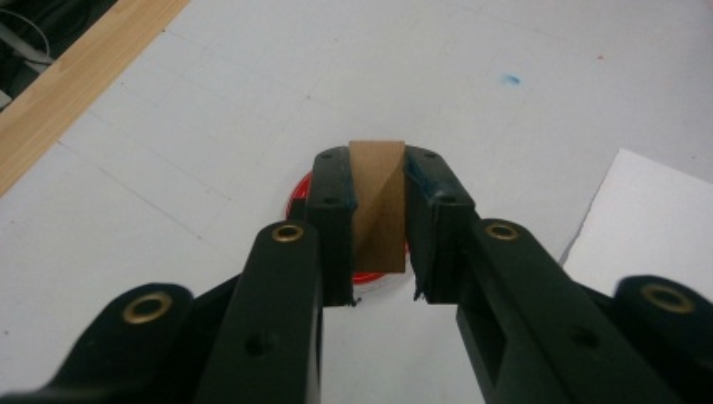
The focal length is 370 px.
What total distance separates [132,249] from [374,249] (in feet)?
0.655

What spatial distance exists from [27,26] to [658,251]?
181.6cm

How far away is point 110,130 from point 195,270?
13.8 cm

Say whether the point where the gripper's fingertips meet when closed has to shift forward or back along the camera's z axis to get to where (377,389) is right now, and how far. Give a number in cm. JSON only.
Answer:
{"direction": "forward", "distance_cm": 7.9}

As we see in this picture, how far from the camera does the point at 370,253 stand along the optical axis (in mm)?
101

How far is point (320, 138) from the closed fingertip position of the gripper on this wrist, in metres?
0.146

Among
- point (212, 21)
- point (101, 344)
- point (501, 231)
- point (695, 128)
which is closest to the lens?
point (101, 344)

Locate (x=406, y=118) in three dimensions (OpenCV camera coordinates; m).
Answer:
(0.033, -0.056, 0.242)

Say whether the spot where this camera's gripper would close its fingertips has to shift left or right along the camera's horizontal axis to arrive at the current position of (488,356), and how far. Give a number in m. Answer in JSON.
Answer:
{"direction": "right", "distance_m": 0.021}

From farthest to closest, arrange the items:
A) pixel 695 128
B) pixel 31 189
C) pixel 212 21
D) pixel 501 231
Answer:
pixel 212 21
pixel 31 189
pixel 695 128
pixel 501 231

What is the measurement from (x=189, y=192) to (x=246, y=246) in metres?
0.059

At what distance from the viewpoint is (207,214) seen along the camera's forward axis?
0.773ft

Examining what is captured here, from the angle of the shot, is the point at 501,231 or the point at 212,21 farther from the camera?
the point at 212,21

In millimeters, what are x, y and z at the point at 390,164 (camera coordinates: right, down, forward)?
(9, -11, 101)

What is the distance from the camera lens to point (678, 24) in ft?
0.791

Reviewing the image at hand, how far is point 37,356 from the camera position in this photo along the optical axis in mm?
215

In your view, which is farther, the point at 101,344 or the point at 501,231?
the point at 501,231

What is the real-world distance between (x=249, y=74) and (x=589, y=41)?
240 millimetres

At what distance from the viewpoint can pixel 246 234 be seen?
0.227 m

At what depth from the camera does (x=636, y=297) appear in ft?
0.204

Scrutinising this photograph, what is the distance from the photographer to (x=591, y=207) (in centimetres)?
20.4

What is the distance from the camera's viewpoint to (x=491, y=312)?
2.87 inches

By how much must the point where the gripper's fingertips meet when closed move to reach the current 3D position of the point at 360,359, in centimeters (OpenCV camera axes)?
(-0.3, 8.8, 8.5)

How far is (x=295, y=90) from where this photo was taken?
10.35 inches

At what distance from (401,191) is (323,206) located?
2.9 centimetres

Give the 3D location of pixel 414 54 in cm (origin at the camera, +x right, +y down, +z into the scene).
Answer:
(4.1, -10.6, 26.0)

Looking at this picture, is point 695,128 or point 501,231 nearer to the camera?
point 501,231
